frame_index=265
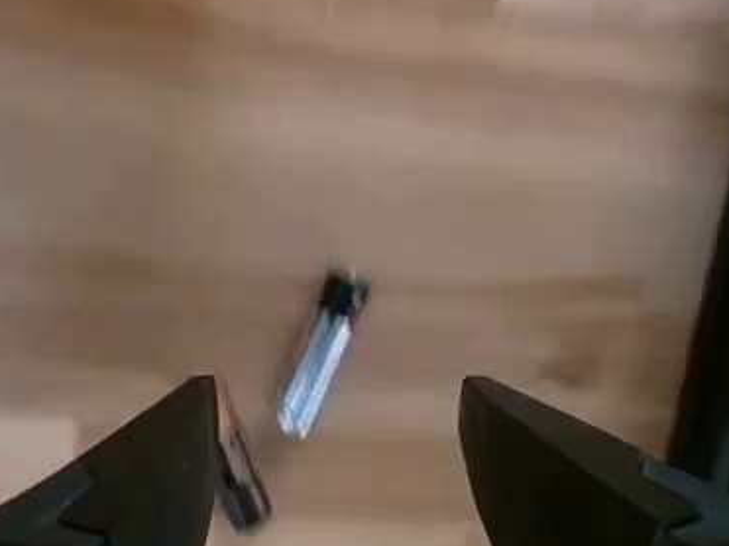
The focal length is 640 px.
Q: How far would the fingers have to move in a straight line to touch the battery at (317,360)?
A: 9 centimetres
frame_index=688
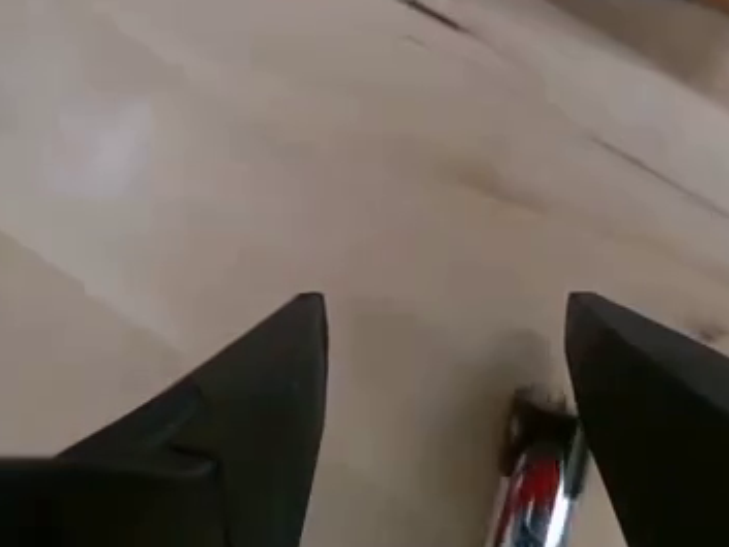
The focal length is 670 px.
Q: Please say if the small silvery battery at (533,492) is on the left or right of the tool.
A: right
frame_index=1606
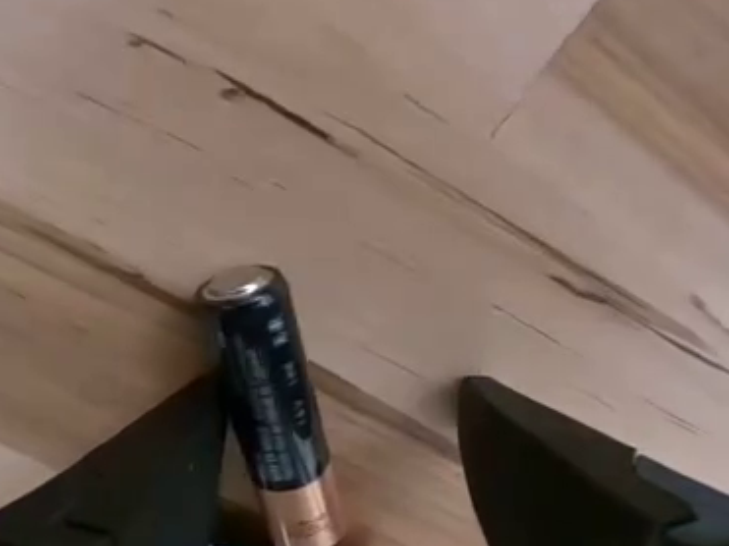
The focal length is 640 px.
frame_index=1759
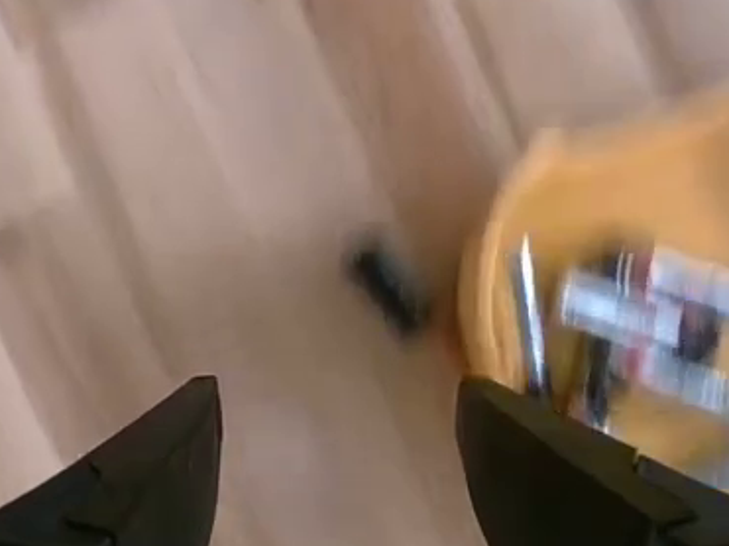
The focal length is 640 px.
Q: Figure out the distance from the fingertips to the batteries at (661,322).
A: 14 centimetres
